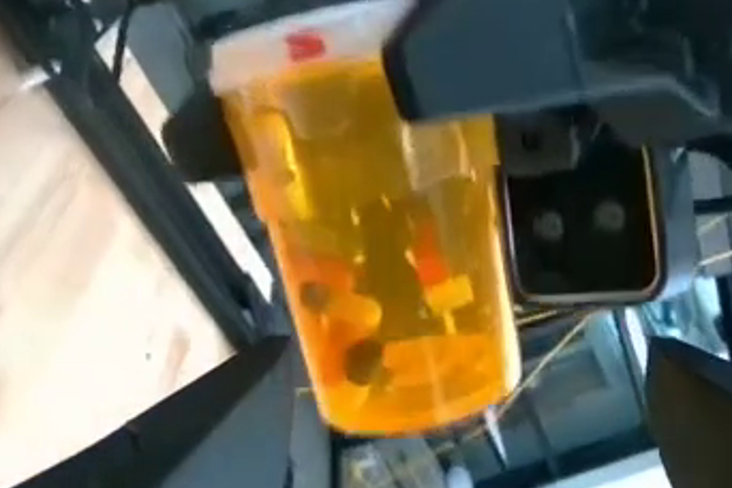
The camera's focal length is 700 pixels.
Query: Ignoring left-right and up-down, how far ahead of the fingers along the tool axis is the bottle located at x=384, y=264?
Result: 1.0 centimeters
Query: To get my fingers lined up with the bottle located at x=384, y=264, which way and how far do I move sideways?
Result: 1.6 centimeters to the left
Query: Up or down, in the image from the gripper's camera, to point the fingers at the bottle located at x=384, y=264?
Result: up
